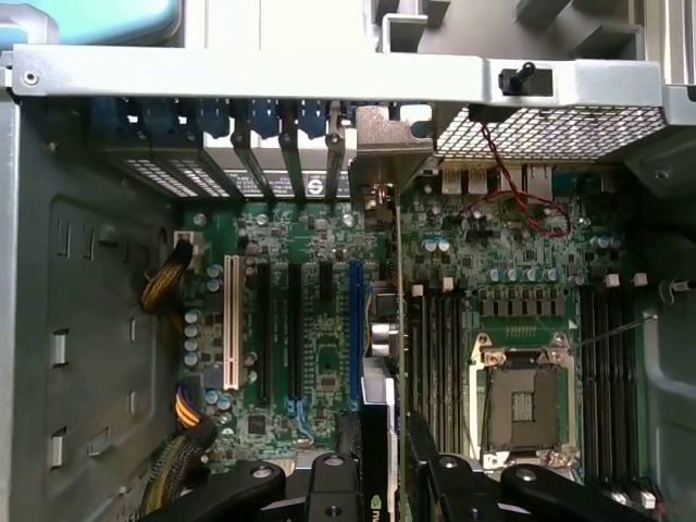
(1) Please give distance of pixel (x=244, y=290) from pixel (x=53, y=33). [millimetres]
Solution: 167 mm
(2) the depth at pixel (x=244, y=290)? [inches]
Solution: 11.3 in
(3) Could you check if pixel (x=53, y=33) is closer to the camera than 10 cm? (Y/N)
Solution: N
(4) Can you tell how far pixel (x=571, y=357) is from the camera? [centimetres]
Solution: 29.8 cm
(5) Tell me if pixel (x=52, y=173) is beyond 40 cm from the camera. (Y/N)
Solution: N
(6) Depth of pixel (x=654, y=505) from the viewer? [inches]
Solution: 11.0 in
